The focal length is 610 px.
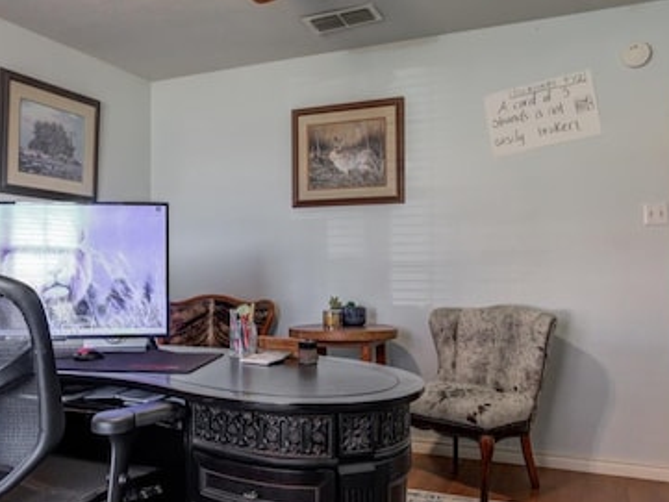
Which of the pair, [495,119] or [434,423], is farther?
[495,119]

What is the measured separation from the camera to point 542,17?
350 centimetres

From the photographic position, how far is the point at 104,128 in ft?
13.0

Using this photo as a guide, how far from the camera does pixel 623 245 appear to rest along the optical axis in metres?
3.38

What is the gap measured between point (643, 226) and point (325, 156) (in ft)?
5.94

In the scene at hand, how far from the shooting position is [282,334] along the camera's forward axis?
159 inches

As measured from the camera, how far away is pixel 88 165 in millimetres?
3793

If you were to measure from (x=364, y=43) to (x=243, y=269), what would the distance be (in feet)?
5.33

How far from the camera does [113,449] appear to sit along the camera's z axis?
142cm

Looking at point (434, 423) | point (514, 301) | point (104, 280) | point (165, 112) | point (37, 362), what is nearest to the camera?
point (37, 362)

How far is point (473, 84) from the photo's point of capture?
365 centimetres

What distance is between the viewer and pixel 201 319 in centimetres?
376

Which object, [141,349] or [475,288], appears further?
[475,288]

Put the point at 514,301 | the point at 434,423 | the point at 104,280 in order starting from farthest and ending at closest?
the point at 514,301 > the point at 434,423 > the point at 104,280

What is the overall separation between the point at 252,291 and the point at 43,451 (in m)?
2.79

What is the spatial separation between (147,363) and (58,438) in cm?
60

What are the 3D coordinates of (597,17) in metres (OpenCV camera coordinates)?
(1.37, -1.23, 3.44)

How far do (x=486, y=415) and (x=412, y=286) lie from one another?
109 cm

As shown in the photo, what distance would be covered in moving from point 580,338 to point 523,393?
594mm

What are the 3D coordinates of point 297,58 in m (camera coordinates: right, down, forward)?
(-0.25, -1.24, 4.01)

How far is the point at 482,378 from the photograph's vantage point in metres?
3.28

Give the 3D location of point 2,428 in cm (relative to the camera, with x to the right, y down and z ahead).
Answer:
(-80, 43, 139)

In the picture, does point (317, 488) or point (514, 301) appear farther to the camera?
point (514, 301)
